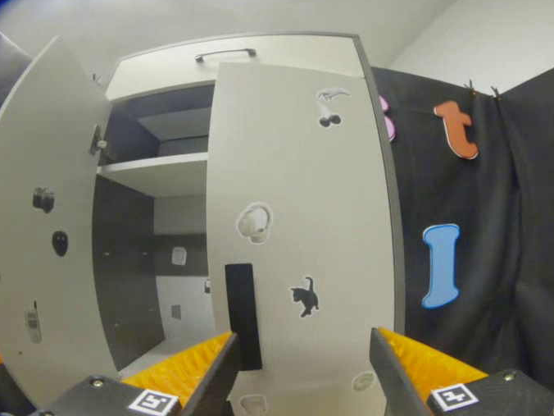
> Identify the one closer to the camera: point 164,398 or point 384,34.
Point 164,398
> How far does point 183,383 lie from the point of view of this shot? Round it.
8 cm
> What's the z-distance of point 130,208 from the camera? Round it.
48 cm
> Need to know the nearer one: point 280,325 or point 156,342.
Point 280,325
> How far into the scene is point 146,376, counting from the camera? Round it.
8 cm
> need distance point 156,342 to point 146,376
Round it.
54 cm
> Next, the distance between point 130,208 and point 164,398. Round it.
49 cm
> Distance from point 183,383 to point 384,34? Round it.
194 cm
